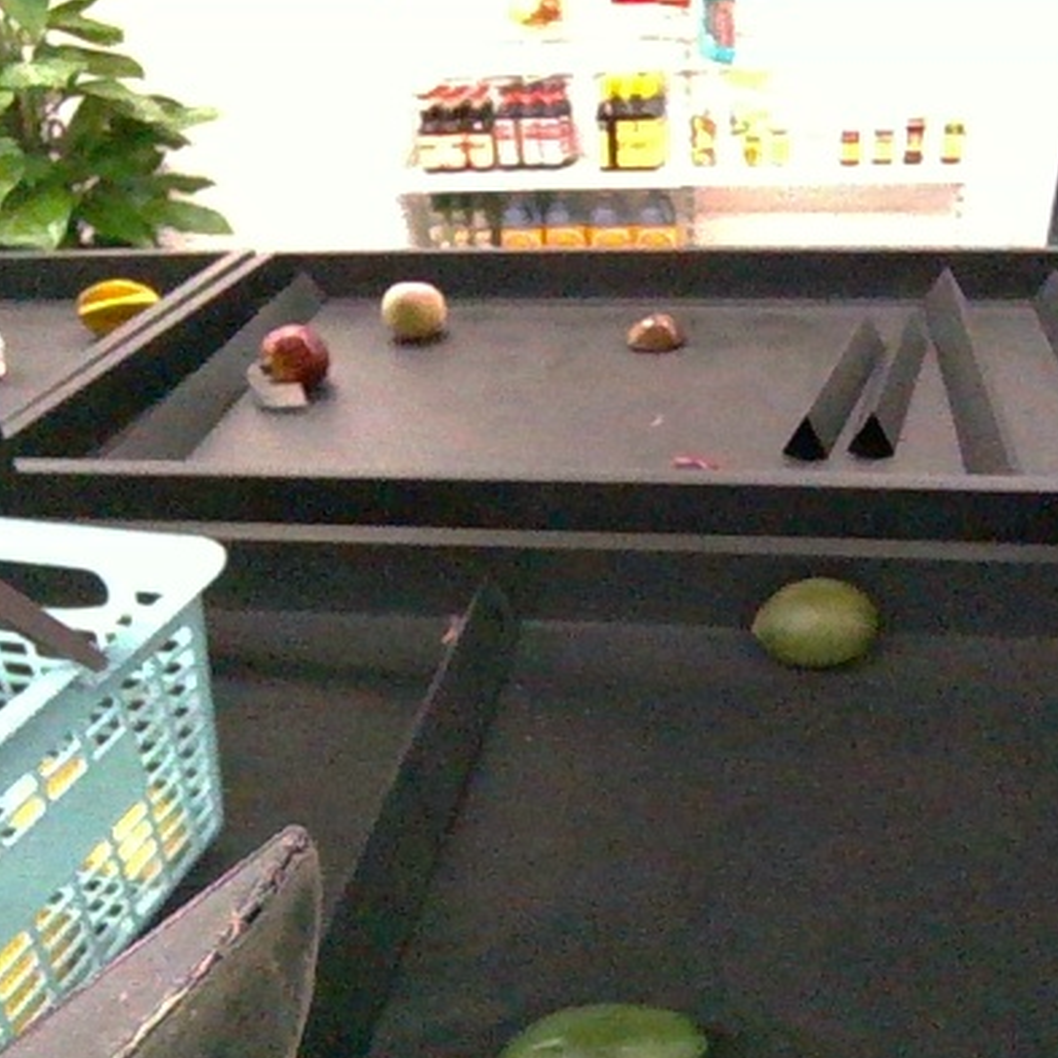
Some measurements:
which of the lemon near 817,623 and the dark tray near 905,870 does the camera see from farther away
Use a full sentence.
Of the lemon near 817,623 and the dark tray near 905,870, the more remote from the camera is the lemon.
How wide should I open the fingers to get around the lemon near 817,623? Measure in inches. Use a full sentence.
The lemon near 817,623 has a width of 3.6 inches.
Say the depth of the red fruit near 297,364. Measure in inches. Use a full sentence.
The distance between the lens and the red fruit near 297,364 is 47.7 inches.
